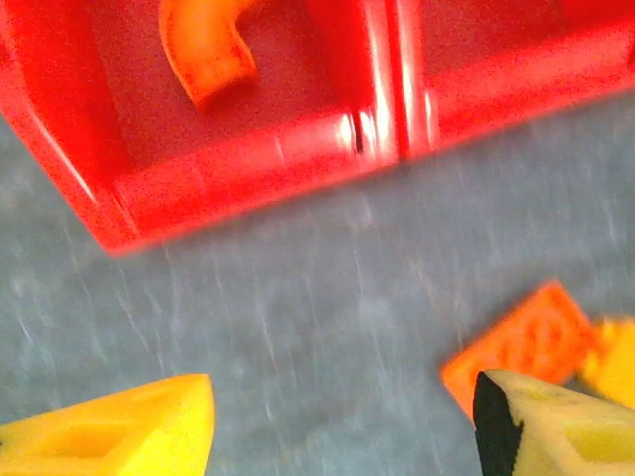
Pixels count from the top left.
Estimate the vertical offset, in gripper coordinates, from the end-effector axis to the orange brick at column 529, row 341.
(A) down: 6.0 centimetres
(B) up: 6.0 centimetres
(A)
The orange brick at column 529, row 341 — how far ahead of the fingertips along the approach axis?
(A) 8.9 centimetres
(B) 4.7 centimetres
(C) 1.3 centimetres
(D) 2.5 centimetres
(A)
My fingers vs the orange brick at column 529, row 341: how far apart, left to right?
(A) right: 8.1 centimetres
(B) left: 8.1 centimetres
(A)
